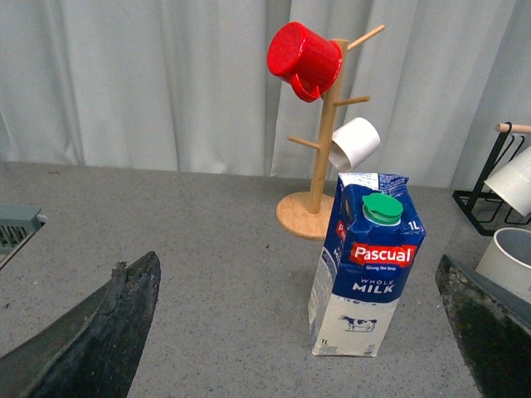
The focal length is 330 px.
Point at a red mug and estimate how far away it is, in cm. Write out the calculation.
Pixel: (303, 58)
Endpoints: (270, 44), (334, 79)
Size in pixels = √((334 − 270)² + (79 − 44)²) = 73 px
Actual size ≈ 9.3 cm
Distance = focal length × actual size ÷ size in pixels = 330 × 9.3 ÷ 73 = 42.0 cm
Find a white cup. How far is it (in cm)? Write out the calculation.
Pixel: (354, 140)
Endpoints: (338, 128), (365, 159)
Size in pixels = √((365 − 338)² + (159 − 128)²) = 41 px
Actual size ≈ 6.4 cm
Distance = focal length × actual size ÷ size in pixels = 330 × 6.4 ÷ 41 = 51.5 cm
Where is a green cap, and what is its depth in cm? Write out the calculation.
Pixel: (384, 209)
Endpoints: (363, 208), (402, 208)
Size in pixels = 402 − 363 = 39 px
Actual size ≈ 3.4 cm
Distance = focal length × actual size ÷ size in pixels = 330 × 3.4 ÷ 39 = 28.8 cm
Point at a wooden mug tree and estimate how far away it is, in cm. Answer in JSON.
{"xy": [303, 211], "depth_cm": 58.7}
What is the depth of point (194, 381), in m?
0.34
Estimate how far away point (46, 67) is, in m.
0.61
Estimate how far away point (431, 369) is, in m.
0.37
